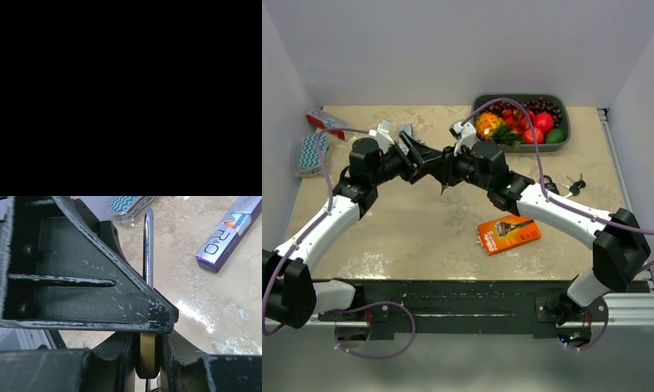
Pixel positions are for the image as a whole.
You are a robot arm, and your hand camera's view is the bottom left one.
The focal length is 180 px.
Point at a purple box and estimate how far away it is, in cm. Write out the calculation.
Location: (230, 231)
Opposite edges: (220, 221), (243, 237)
Span in the image = √((243 − 220)² + (237 − 221)²) = 28 px
Physical span ≈ 6.0 cm
Depth = focal length × physical span / span in the image = 180 × 6.0 / 28 = 38.6 cm
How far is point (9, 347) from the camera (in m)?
0.565
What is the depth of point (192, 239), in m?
0.443
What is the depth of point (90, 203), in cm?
54.7
